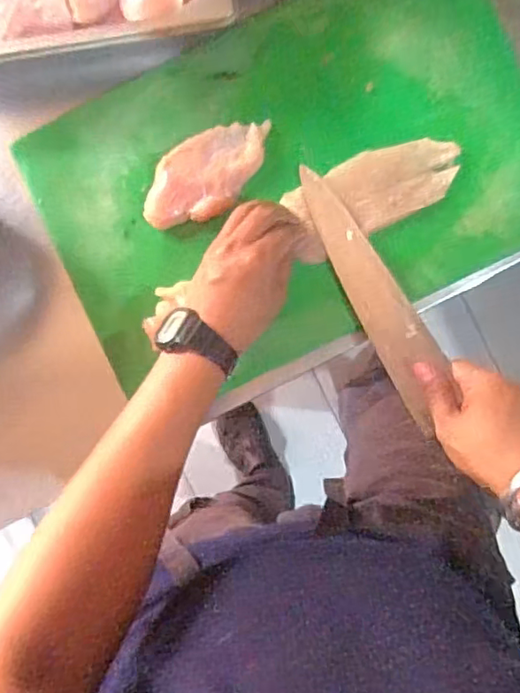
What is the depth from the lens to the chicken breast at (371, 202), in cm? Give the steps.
Edges: (303, 227), (459, 146)
Physical size across the view ≈ 15.7 cm
Size in the image = √((459 − 303)² + (227 − 146)²) = 176 px
Focal length ≈ 580 px
Depth = focal length × physical size ÷ size in the image = 580 × 15.7 ÷ 176 = 51.7 cm
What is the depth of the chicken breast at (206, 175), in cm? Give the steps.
Edges: (143, 205), (264, 150)
Physical size across the view ≈ 12.3 cm
Size in the image = √((264 − 143)² + (205 − 150)²) = 133 px
Depth = focal length × physical size ÷ size in the image = 580 × 12.3 ÷ 133 = 53.6 cm
